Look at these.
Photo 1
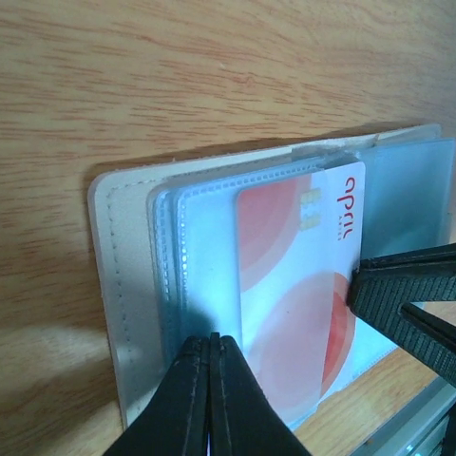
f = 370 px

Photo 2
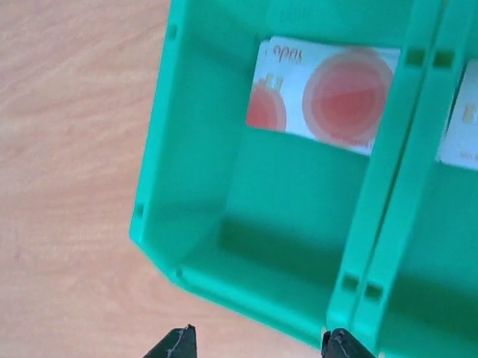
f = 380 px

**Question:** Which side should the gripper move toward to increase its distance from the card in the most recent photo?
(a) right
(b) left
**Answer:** b

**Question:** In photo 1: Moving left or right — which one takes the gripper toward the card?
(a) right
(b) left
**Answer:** a

